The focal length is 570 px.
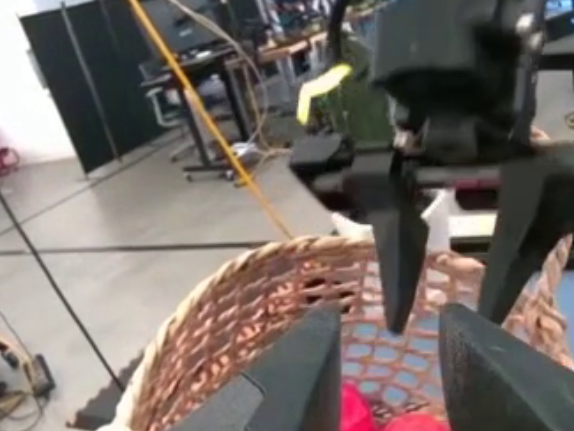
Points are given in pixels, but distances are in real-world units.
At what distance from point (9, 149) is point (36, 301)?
3.257 m

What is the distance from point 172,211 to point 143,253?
27.22 inches

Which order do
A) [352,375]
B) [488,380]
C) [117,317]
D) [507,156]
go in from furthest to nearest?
[117,317], [352,375], [507,156], [488,380]

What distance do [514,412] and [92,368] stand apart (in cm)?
272.9

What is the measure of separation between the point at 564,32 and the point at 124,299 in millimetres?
2497

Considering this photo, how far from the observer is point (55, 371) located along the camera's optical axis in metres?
2.627

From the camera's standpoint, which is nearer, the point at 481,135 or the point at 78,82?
the point at 481,135

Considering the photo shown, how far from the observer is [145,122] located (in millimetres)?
6127

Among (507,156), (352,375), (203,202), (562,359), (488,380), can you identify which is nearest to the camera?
(488,380)

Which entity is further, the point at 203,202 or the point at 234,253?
the point at 203,202

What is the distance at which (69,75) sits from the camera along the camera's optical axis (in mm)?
5660

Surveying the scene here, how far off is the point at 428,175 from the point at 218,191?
13.648ft

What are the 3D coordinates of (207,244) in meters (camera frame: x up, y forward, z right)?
(-0.180, 3.512, -0.472)

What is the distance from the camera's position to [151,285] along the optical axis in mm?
3214

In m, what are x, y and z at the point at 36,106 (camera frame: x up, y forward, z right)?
(1.087, 6.018, -2.510)

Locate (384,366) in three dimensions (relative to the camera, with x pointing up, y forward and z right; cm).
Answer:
(-13.8, 51.2, 8.9)

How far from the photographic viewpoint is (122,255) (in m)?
3.744

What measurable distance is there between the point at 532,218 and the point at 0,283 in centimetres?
418.2

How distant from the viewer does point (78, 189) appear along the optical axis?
18.063 feet

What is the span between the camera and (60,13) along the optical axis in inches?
218.05

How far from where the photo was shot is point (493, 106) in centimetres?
24.7

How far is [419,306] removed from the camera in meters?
0.459

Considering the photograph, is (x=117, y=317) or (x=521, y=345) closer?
(x=521, y=345)
